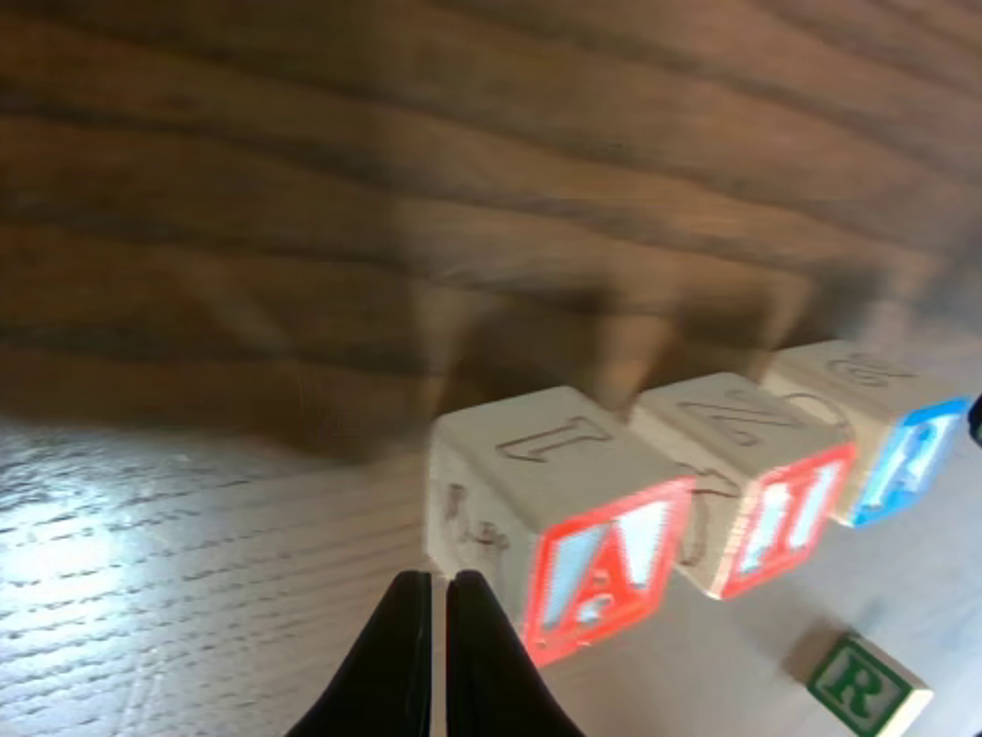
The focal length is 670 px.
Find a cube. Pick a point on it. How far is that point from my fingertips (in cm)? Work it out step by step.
Where the fingertips would meet: pixel (428, 604), depth ≈ 9.5 cm
Cube: pixel (555, 498), depth ≈ 9.2 cm
Forward = object depth - fingertip depth = 9.2 - 9.5 = -0.3 cm
Right of the fingertips ≈ 1.8 cm
Down from the fingertips ≈ -1.6 cm
Total distance = √(forward² + right² + down²) = √((-0.3)² + 1.8² + (-1.6)²) = 2.4 cm
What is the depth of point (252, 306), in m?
0.088
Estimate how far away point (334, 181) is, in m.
0.086
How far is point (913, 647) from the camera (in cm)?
35.1
